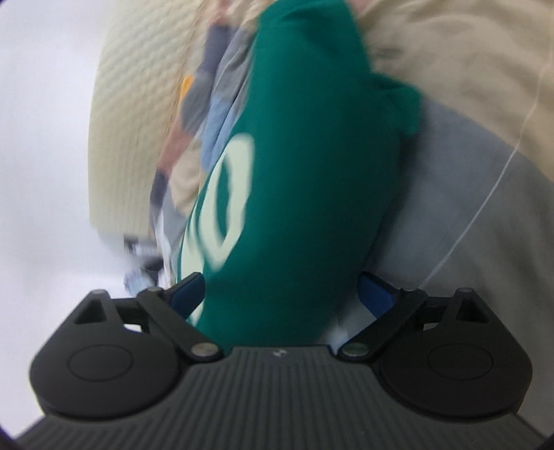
camera to the spot at (210, 37) distance pls
Options: 53.9 cm | 29.1 cm
53.9 cm
Distance between the spot at (210, 37) and the spot at (463, 131) please
Options: 66.6 cm | 117.3 cm
66.6 cm
From this vantage point, how far off is the spot at (463, 131)?
Options: 5.6 cm | 19.6 cm | 36.6 cm | 10.5 cm
10.5 cm
More than 100 cm between the camera and the spot at (166, 202)?
Options: Yes | No
No
What's the spatial distance between the spot at (166, 202) and the spot at (119, 169)?
Options: 39.0 cm | 131.7 cm | 71.7 cm | 242.0 cm
39.0 cm
Along the viewing direction, how far away is the spot at (107, 171)?
Options: 97.3 cm | 138.9 cm
97.3 cm
